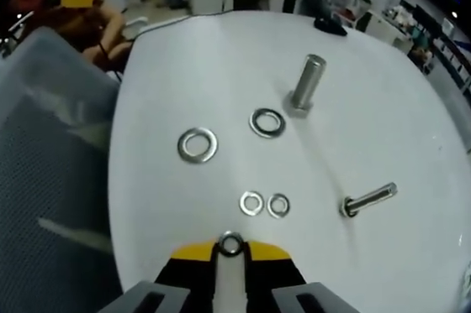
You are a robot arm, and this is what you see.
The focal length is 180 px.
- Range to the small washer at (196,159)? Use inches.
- 6.0 in.
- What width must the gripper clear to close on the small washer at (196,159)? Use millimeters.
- 36 mm.
